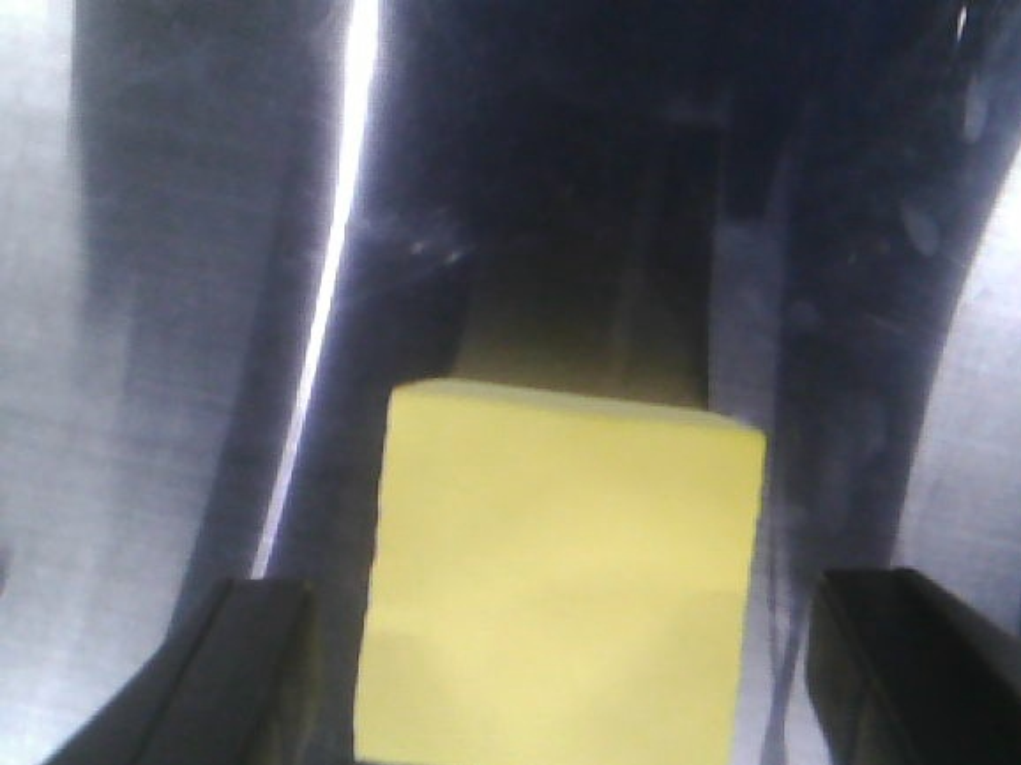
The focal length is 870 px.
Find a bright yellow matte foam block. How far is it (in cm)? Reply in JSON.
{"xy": [567, 537], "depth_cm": 13.6}
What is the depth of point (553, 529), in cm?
13.6
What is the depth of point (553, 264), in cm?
19.5
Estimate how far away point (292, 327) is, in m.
0.197
